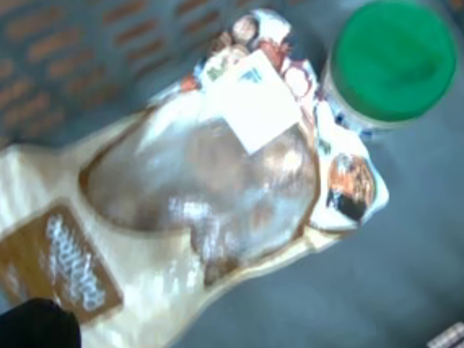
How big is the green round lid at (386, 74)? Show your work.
Physical span ≈ 6.7 cm
Edge pixels: (366, 116), (421, 7)
Span in pixels = √((421 − 366)² + (116 − 7)²) = 122 px
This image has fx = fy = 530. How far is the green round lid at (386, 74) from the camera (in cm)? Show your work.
Distance = focal length × physical span ÷ span in pixels = 530 × 6.7 ÷ 122 = 29.1 cm
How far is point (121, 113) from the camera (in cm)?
33.8
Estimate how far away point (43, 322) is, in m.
0.09
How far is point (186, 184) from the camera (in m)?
0.32
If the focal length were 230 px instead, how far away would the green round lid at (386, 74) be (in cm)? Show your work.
Distance = focal length × physical span ÷ span in pixels = 230 × 6.7 ÷ 122 = 12.6 cm
